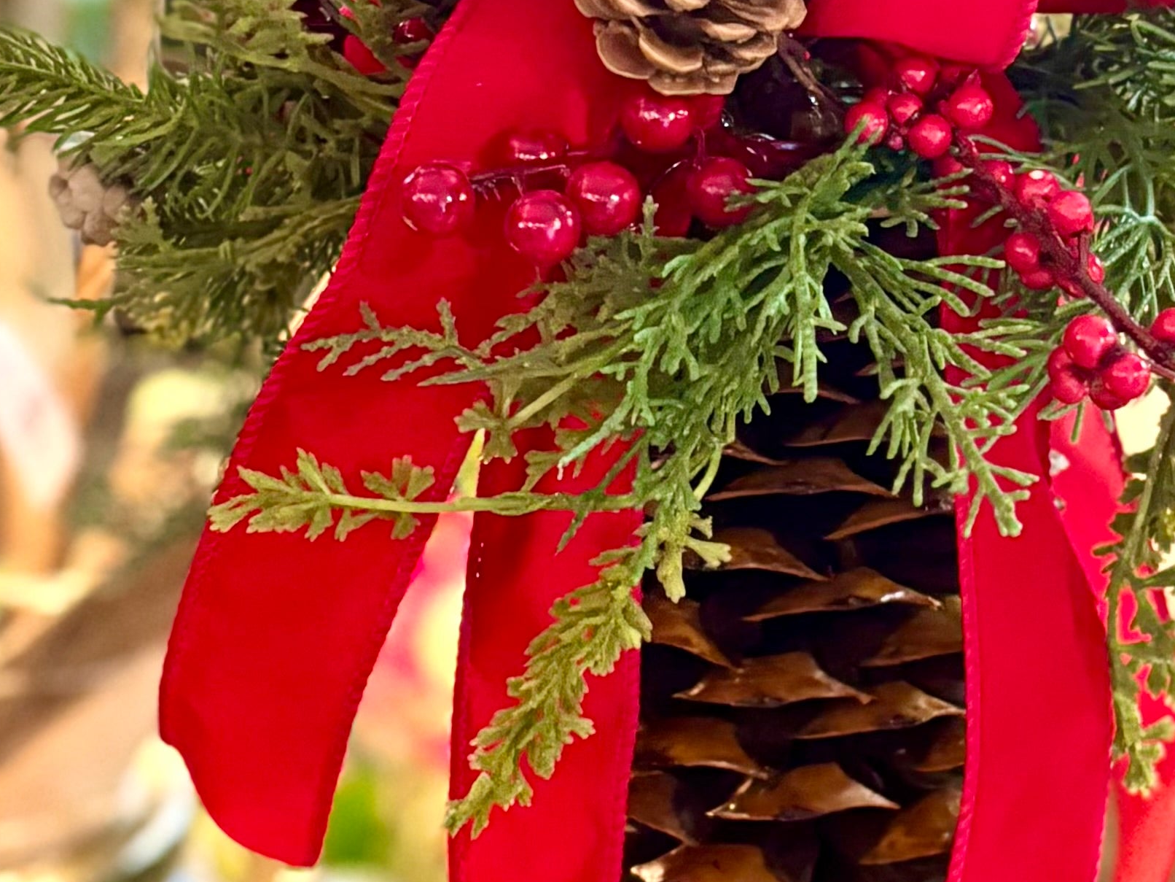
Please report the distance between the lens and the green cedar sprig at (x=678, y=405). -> Approximately 688 millimetres
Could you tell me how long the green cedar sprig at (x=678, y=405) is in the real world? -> Approximately 168 millimetres
